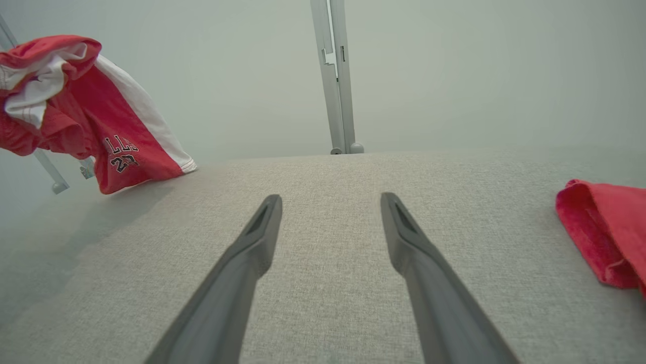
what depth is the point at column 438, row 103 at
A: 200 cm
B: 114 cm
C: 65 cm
C

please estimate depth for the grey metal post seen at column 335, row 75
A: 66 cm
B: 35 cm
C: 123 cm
A

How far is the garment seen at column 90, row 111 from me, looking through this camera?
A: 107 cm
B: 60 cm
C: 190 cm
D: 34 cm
D

